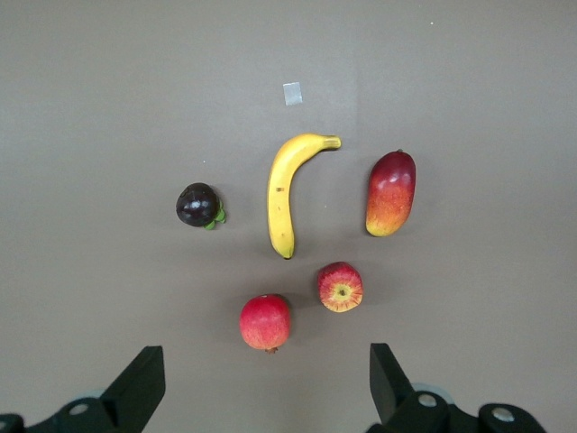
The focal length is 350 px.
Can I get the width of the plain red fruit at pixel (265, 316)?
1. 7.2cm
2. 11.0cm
1. 7.2cm
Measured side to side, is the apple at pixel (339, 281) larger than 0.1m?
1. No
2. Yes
1. No
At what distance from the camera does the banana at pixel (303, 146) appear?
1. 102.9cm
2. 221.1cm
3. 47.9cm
3. 47.9cm
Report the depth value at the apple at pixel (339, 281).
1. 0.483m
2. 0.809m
1. 0.483m
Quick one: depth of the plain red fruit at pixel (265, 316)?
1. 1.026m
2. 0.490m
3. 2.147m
2. 0.490m
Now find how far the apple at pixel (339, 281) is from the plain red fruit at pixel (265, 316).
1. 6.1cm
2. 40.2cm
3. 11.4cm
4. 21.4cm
3. 11.4cm
